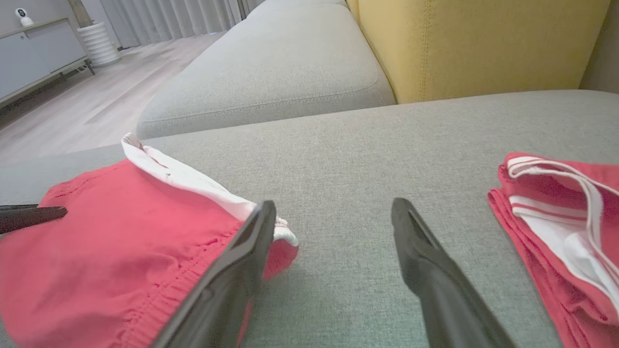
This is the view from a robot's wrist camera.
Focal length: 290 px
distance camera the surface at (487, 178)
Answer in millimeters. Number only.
228

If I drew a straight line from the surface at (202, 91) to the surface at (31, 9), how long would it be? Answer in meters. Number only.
3.167

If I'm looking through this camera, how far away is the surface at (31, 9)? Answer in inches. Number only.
100.5

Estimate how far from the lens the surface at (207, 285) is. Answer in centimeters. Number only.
7.2

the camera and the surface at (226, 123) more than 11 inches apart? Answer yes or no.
yes

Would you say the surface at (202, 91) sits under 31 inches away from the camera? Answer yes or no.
yes

